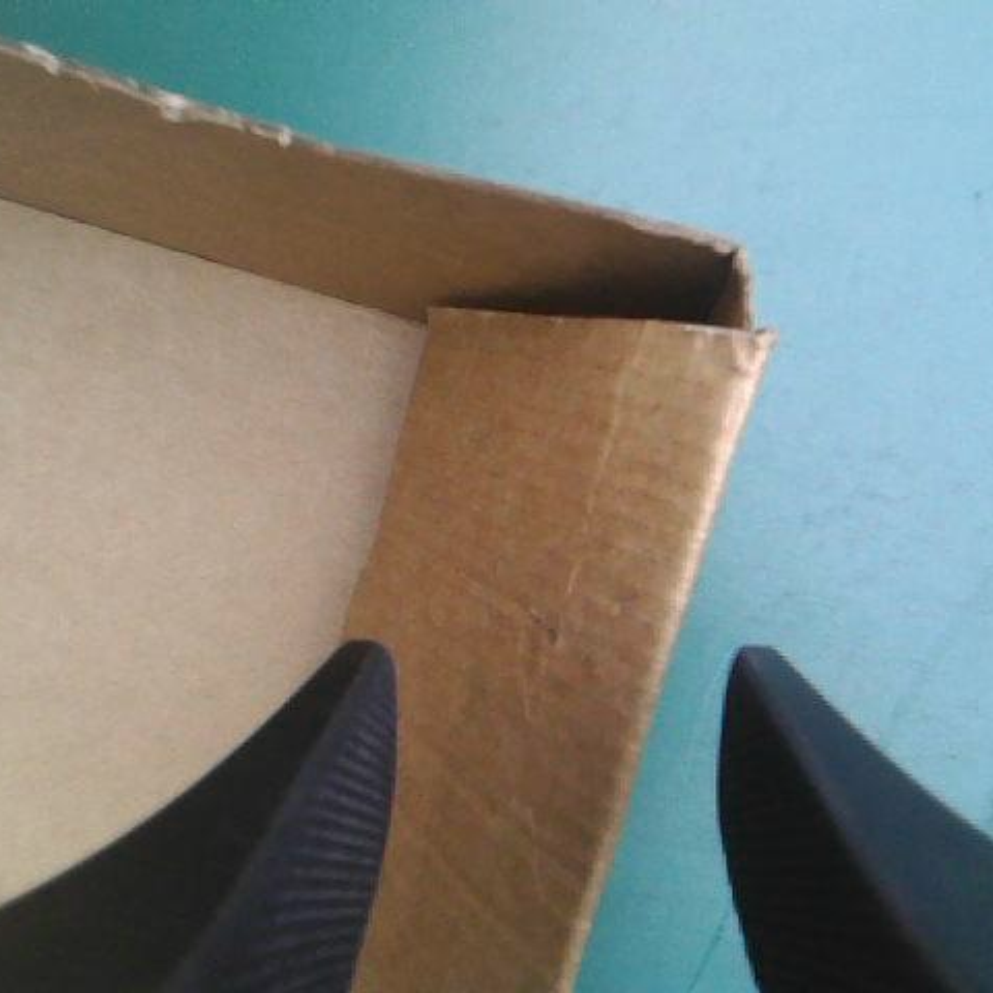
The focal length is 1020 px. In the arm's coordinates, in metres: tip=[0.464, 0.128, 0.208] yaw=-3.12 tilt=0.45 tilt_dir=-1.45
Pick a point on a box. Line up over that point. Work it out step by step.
Box: at (251, 394)
Spot straight below the gripper: (559, 700)
Offset right in the picture ≈ -0.073 m
Offset up in the picture ≈ 0.053 m
Picture right, in the arm's axes = (cos(yaw), sin(yaw)) = (cos(-3.12), sin(-3.12)) = (-1.000, -0.022)
Picture up, in the arm's axes = (-sin(yaw), cos(yaw)) = (0.022, -1.000)
Move = offset right × picture right + offset up × picture up = -0.073 × (-1.000, -0.022) + 0.053 × (0.022, -1.000) = (0.074, -0.051) m
New position = tip + move = (0.464, 0.128) + (0.074, -0.051) = (0.538, 0.077) m
Length of the move = √(0.074² + (-0.051)²) = 0.090 m
Lined up before moving (within 0.02 m)? 0.090 ≥ 0.02, so no
